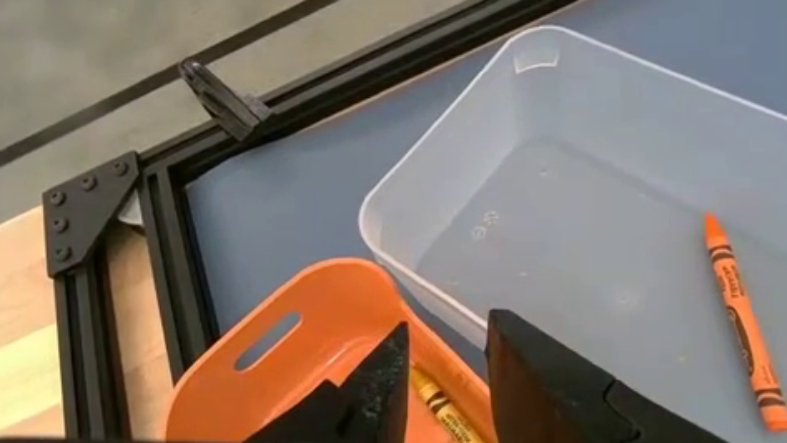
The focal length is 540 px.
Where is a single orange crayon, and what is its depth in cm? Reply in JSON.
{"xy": [739, 313], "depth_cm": 21.8}
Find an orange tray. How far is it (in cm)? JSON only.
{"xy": [283, 362], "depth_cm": 23.0}
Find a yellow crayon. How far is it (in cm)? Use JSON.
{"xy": [450, 422], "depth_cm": 22.1}
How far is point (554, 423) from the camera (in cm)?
7.0
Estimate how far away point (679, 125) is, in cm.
22.1
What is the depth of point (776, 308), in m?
0.221
